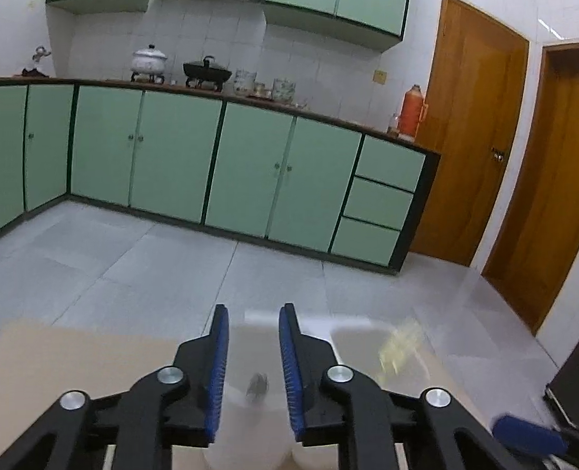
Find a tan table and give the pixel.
x=53, y=372
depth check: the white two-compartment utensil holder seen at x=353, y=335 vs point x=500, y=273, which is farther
point x=500, y=273
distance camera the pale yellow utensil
0.24 m
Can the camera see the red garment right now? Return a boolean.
false
